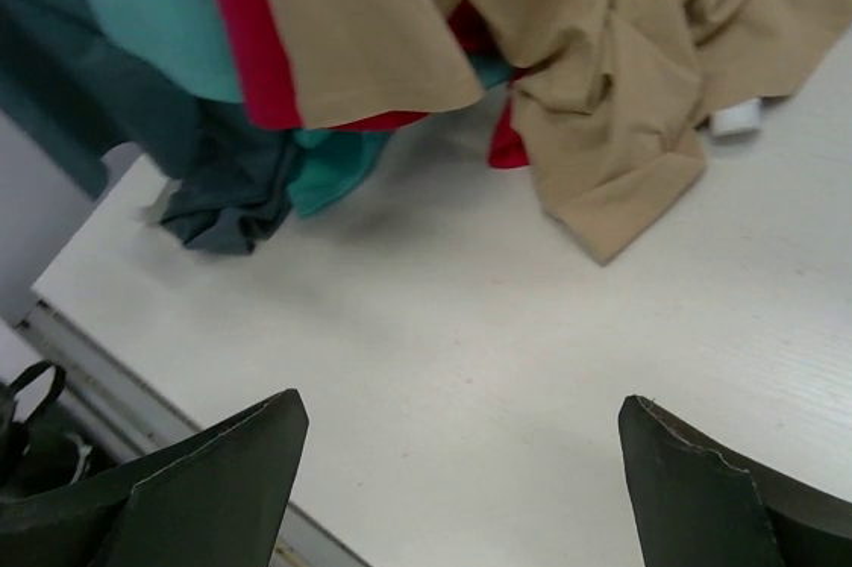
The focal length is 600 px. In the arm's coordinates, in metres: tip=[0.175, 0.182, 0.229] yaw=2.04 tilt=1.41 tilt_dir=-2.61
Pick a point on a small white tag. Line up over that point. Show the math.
Small white tag: pixel (737, 119)
Where the gripper would land: (621, 554)
Gap right in the picture ≈ 0.112 m
Gap up in the picture ≈ 0.271 m
Picture right, in the arm's axes = (cos(yaw), sin(yaw)) = (cos(2.04), sin(2.04)) = (-0.452, 0.892)
Picture up, in the arm's axes = (-sin(yaw), cos(yaw)) = (-0.892, -0.452)
Move = gap right × picture right + gap up × picture up = 0.112 × (-0.452, 0.892) + 0.271 × (-0.892, -0.452) = (-0.292, -0.023) m
New position = tip + move = (0.175, 0.182) + (-0.292, -0.023) = (-0.117, 0.159) m
Distance to move = √((-0.292)² + (-0.023)²) = 0.293 m
Lined up to begin with (within 0.02 m)? 0.293 ≥ 0.02, so no
